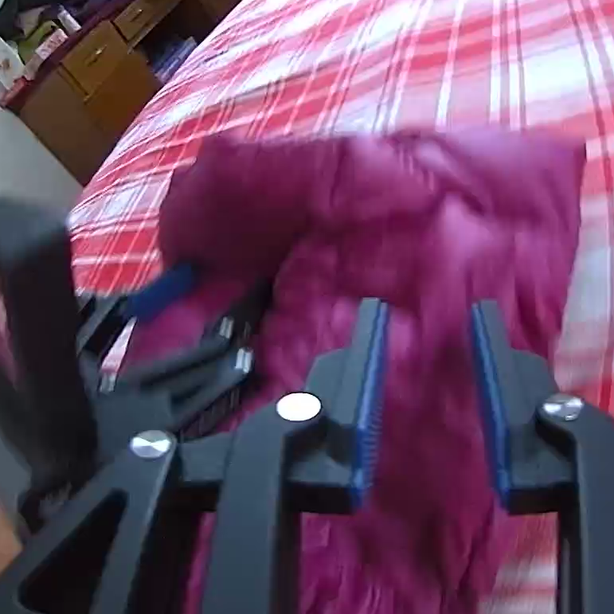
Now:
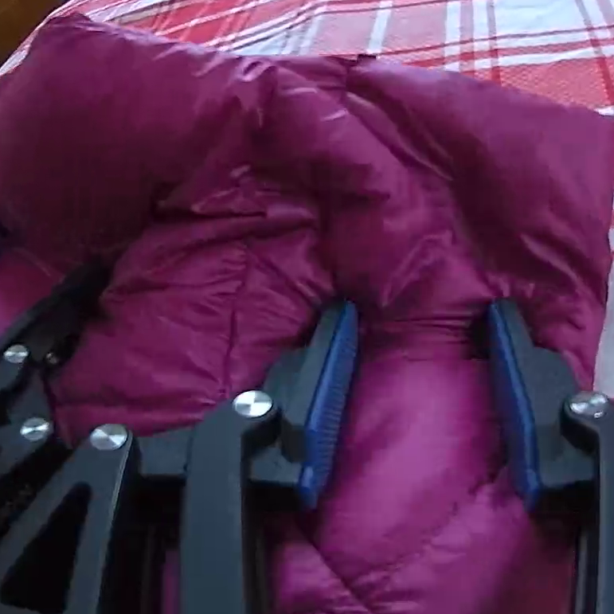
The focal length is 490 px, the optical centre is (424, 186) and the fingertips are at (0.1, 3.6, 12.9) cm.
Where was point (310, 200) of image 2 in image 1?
[391, 240]
